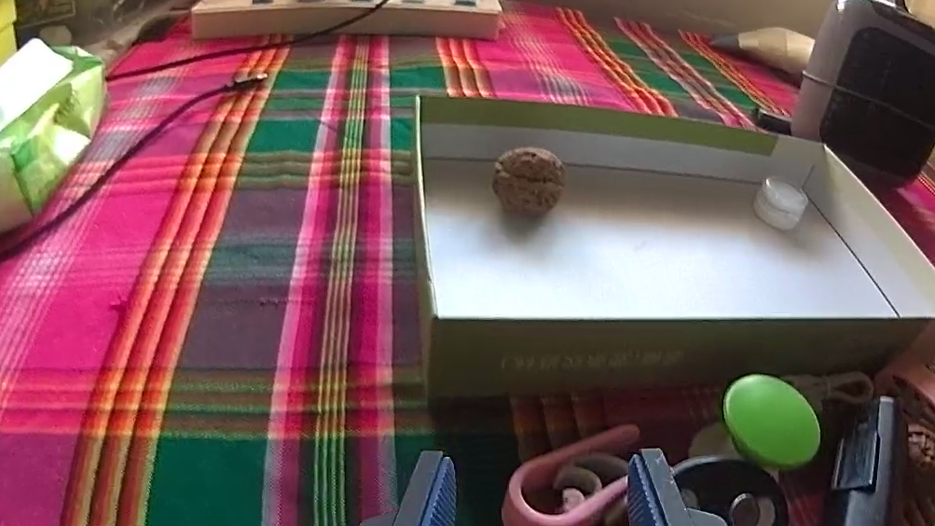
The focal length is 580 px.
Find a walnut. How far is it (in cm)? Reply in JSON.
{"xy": [526, 175], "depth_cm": 23.3}
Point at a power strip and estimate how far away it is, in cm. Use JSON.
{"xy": [246, 7], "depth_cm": 35.6}
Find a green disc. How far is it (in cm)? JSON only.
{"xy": [769, 420], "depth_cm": 15.7}
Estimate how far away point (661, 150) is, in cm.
29.4
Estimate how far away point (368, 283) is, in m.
0.21
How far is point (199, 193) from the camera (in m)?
0.23
